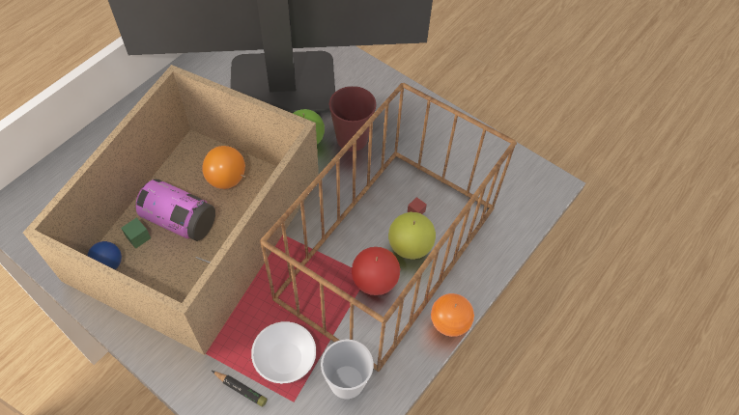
**Looking at this photo, what's the depth of the marker at pixel (x=241, y=389)? Reply in plain English.**
Close to 1.08 metres.

**I'd like to know which is nearer the camera: the spot at pixel (x=388, y=56) or the cup at pixel (x=347, y=368). Reply in plain English.**
The cup at pixel (x=347, y=368) is in front.

**How far back from the lens is the spot at pixel (x=468, y=325)? Reply in plain English.**
The camera is 1.12 metres from the spot at pixel (x=468, y=325).

**Along the viewing direction, how far away is the block at pixel (x=135, y=233)? Reply in plain English.**
Approximately 1.20 metres.

**The ball at pixel (x=106, y=254) and the spot at pixel (x=57, y=350): which is further from the camera? Reply in plain English.**
It would be the spot at pixel (x=57, y=350).

**What's the range from the camera to the spot at pixel (x=254, y=261)? Reply in plain English.**
I'd estimate 1.17 metres.

